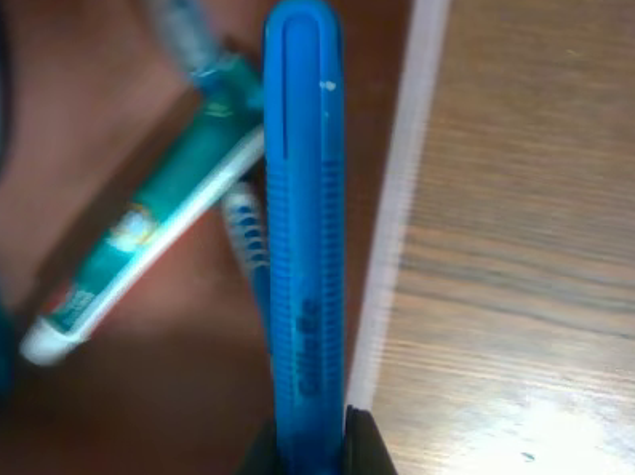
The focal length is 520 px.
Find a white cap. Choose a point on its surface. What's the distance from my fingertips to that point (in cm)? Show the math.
Where the fingertips would meet: pixel (290, 446), depth ≈ 9.5 cm
White cap: pixel (45, 347), depth ≈ 20.9 cm
Ahead = object depth − fingertip depth = 20.9 − 9.5 = 11.4 cm
Right of the fingertips ≈ -9.9 cm
Down from the fingertips ≈ 0.2 cm
Total distance = √(ahead² + right² + down²) = √(11.4² + (-9.9)² + 0.2²) = 15.1 cm
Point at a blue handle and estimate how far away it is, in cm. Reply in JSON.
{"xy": [304, 128], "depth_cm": 6.8}
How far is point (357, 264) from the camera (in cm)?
20.8
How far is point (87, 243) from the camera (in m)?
0.218
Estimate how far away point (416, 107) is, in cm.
19.5
